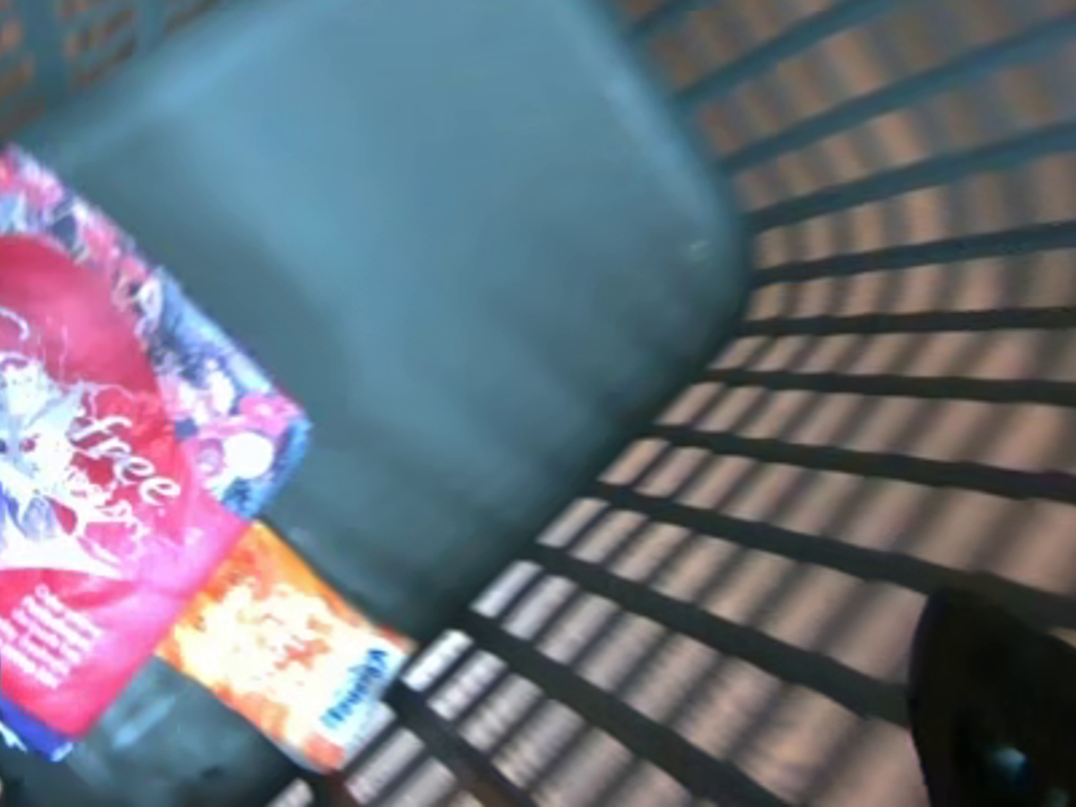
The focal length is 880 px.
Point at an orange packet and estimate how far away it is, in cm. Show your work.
Location: (275, 644)
Edges: (242, 715), (334, 592)
Size in pixels = sqrt((334 - 242)^2 + (715 - 592)^2) = 154 px
Physical size: about 4.7 cm
Distance = focal length * physical size / size in pixels = 880 * 4.7 / 154 = 26.9 cm
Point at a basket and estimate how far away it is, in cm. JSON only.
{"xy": [706, 170], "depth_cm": 38.9}
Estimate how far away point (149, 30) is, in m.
0.291
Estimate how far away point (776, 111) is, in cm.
35.0
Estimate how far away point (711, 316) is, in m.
0.392
